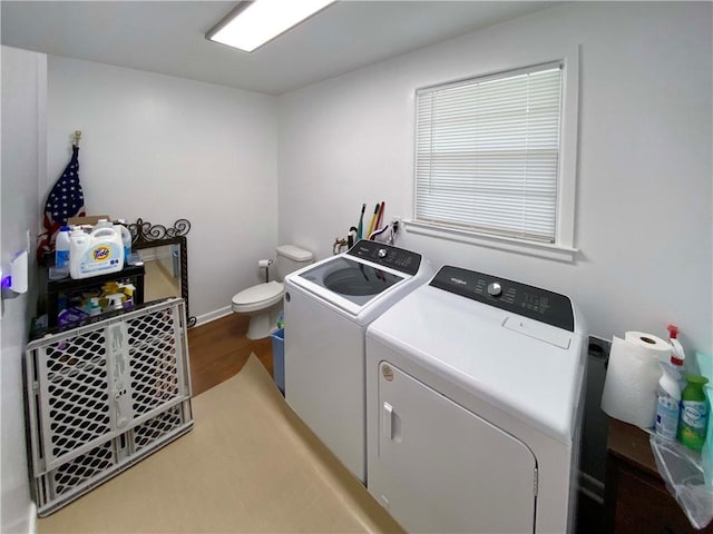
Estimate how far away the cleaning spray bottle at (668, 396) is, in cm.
111.0
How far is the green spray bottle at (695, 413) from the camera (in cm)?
107.7
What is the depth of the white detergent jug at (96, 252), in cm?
166.3
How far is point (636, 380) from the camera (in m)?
1.184
